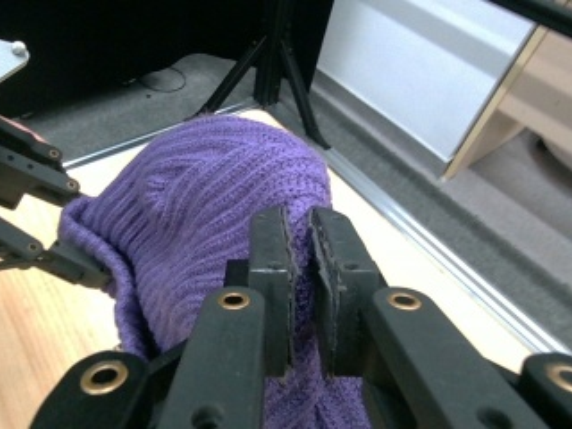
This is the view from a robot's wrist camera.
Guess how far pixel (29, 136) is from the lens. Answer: I'd say 215 mm.
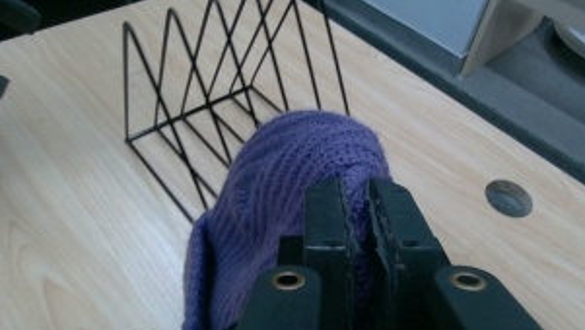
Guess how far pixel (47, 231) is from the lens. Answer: I'd say 372 mm.
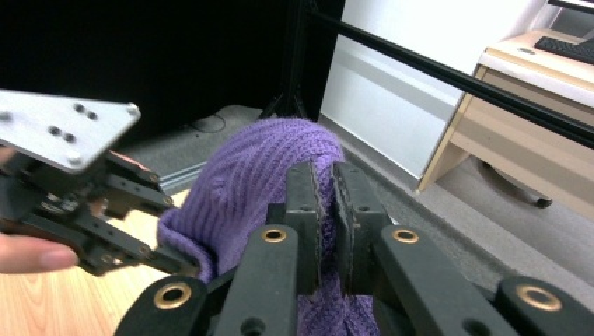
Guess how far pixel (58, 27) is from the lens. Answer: I'd say 1101 mm.
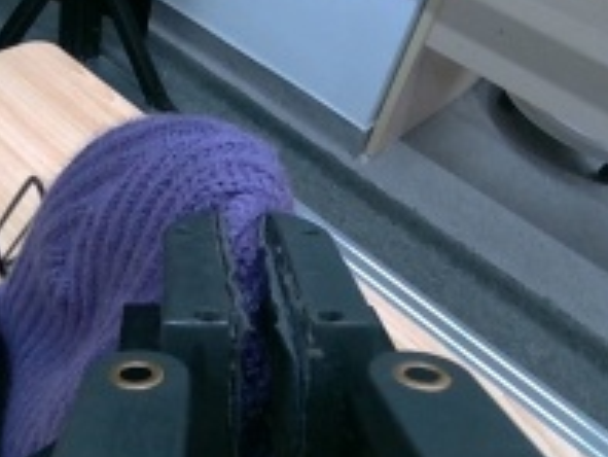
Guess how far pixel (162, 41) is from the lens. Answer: I'd say 1847 mm.
